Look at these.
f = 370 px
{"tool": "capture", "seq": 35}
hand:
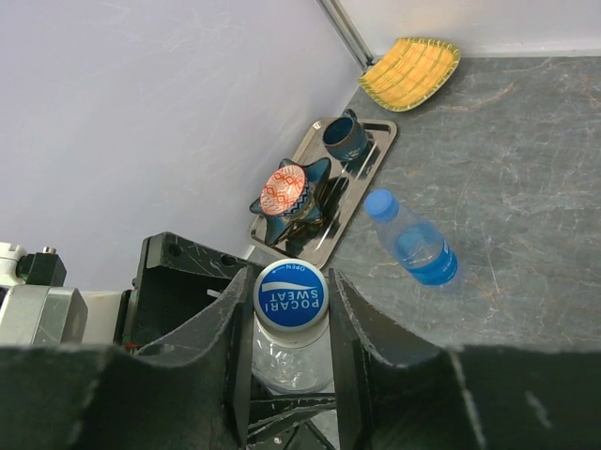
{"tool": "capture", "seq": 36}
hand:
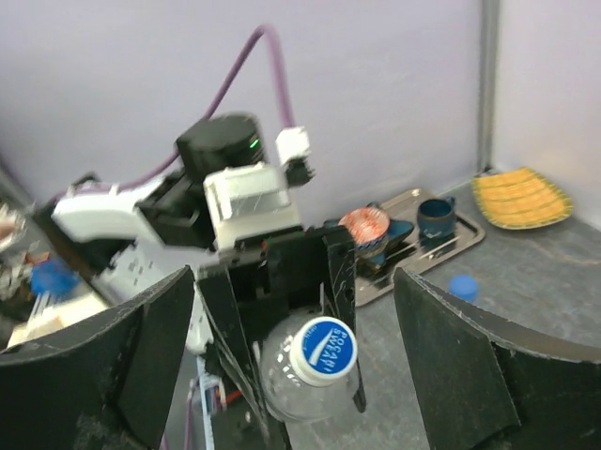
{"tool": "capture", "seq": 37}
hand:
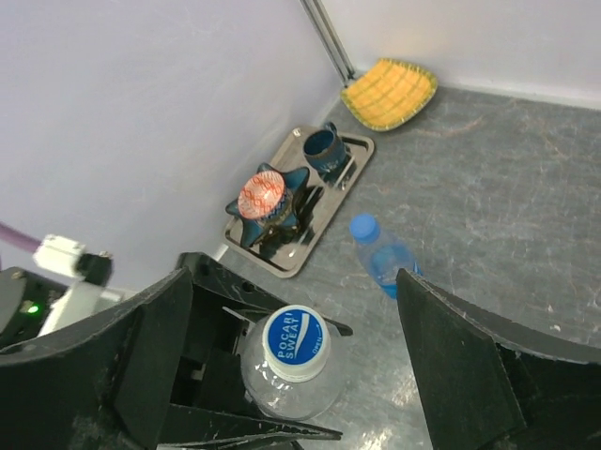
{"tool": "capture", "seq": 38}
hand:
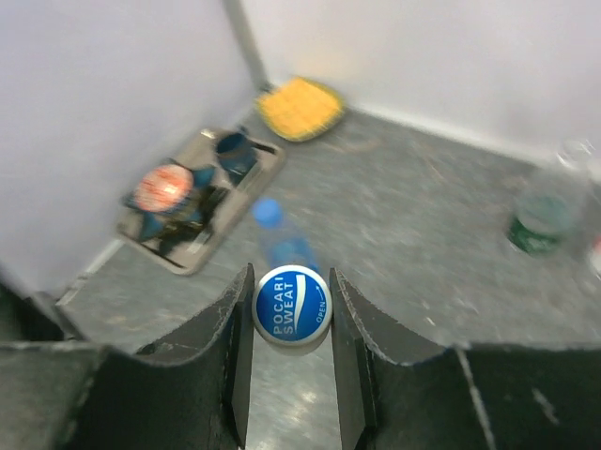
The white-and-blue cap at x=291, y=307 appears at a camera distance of 11.3 cm.
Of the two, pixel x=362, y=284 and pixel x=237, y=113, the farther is pixel x=237, y=113.
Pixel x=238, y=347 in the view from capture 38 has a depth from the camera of 7.4 cm.
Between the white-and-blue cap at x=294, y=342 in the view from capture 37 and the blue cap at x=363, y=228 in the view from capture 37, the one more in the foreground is the white-and-blue cap.
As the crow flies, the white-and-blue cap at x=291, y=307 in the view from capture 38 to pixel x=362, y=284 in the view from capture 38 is 49.4 cm.
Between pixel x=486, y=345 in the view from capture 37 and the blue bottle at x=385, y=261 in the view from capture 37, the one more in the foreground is pixel x=486, y=345 in the view from capture 37.
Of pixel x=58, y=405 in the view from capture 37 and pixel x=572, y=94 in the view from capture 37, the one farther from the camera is pixel x=572, y=94 in the view from capture 37.
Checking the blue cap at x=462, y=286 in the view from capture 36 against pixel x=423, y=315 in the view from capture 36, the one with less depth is pixel x=423, y=315 in the view from capture 36.
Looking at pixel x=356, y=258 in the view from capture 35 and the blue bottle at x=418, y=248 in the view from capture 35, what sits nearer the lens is the blue bottle at x=418, y=248 in the view from capture 35.
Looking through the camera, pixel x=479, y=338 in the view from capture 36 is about 8.0 cm away.
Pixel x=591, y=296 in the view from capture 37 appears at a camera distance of 46.9 cm.
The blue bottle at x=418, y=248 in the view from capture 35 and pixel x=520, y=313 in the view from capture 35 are 16.5 cm apart.
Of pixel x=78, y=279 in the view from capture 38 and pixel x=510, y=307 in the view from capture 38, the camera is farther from pixel x=78, y=279 in the view from capture 38.
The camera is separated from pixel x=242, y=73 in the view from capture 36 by 69.9 cm.
